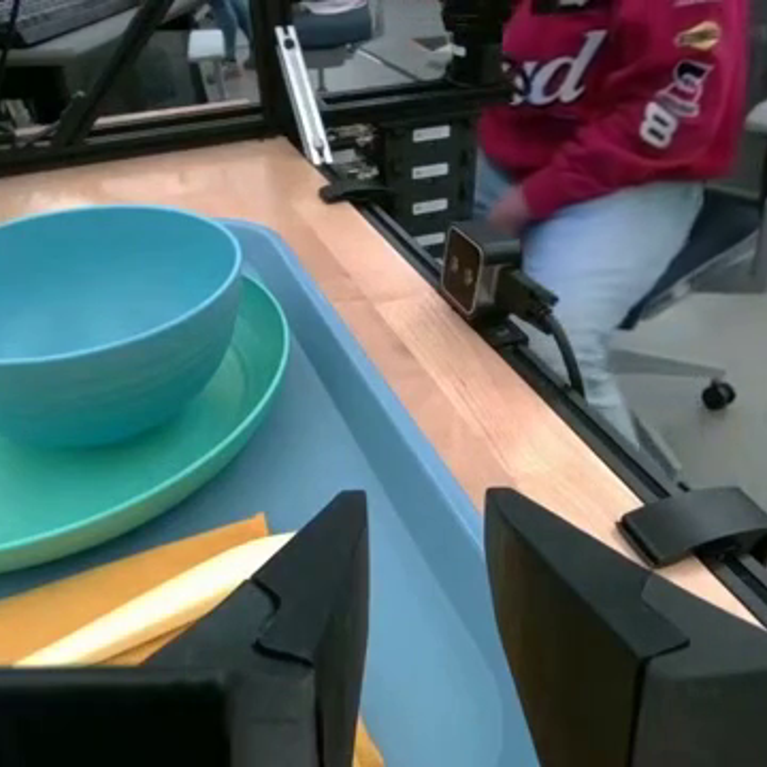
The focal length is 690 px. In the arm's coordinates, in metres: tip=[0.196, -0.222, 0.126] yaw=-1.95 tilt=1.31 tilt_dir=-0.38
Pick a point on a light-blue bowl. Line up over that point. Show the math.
Light-blue bowl: at (62, 318)
Where the gripper would land: below the picture
Offset right in the picture ~ -0.165 m
Offset up in the picture ~ 0.240 m
Picture right, in the arm's axes = (cos(yaw), sin(yaw)) = (cos(-1.95), sin(-1.95)) = (-0.370, -0.929)
Picture up, in the arm's axes = (-sin(yaw), cos(yaw)) = (0.929, -0.370)
Move = offset right * picture right + offset up * picture up = -0.165 * (-0.370, -0.929) + 0.240 * (0.929, -0.370) = (0.284, 0.064) m
New position = tip + move = (0.196, -0.222) + (0.284, 0.064) = (0.480, -0.158) m
Distance to move = sqrt(0.284**2 + 0.064**2) = 0.291 m
Lined up before moving (within 0.02 m)? 0.291 >= 0.02, so no
